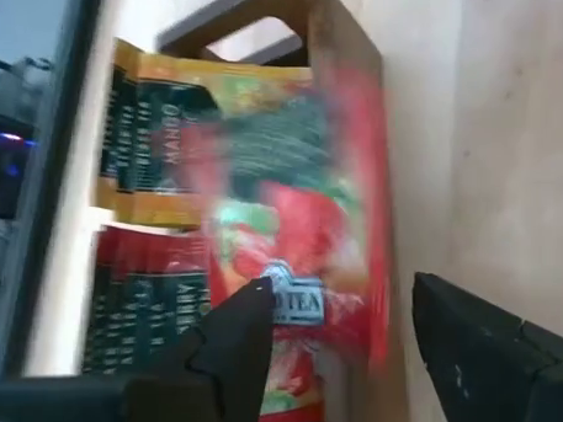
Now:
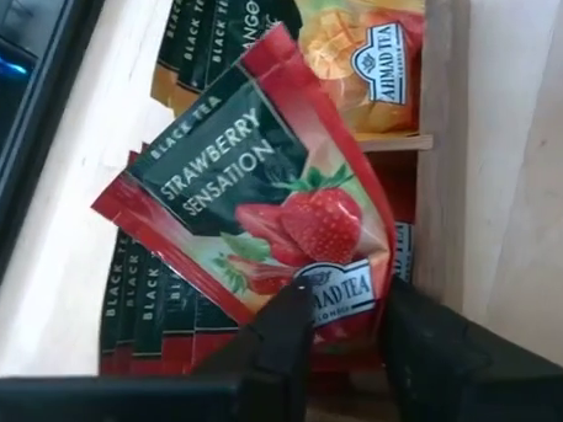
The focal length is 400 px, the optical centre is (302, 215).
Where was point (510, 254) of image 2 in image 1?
[455, 260]
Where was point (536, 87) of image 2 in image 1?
[452, 105]
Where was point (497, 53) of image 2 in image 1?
[414, 81]
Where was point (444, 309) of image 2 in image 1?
on the gripper
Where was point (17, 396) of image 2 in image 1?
on the gripper
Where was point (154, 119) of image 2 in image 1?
hidden
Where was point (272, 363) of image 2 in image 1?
on the gripper
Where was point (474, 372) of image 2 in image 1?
on the gripper
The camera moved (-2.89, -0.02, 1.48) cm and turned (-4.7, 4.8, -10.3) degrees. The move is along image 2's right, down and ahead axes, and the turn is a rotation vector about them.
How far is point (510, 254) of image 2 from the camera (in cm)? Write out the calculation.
Same point in image 1: (455, 260)
Lens distortion: small
Without the rotation = (455, 260) rotated by (4.7, -4.8, 10.3) degrees = (410, 249)
Parallax in x = 410 − 510 = -100 px
Pixels from centre = 410 − 302 = 108 px
Depth = (focal length × move right − pixels from centre × move ahead) / parallax = (400 × (-2.89) − 108 × 1.48) / (-100) = (-1156 − 159.84) / (-100) = -1315.84 / (-100) = 13.2 cm
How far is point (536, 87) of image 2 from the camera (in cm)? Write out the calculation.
Same point in image 1: (452, 105)
Lens distortion: small
Without the rotation = (452, 105) rotated by (4.7, -4.8, 10.3) degrees = (438, 99)
Parallax in x = 438 − 536 = -98 px
Pixels from centre = 438 − 302 = 136 px
Depth = (focal length × move right − pixels from centre × move ahead) / parallax = (400 × (-2.89) − 136 × 1.48) / (-98) = (-1156 − 201.28) / (-98) = -1357.28 / (-98) = 13.8 cm
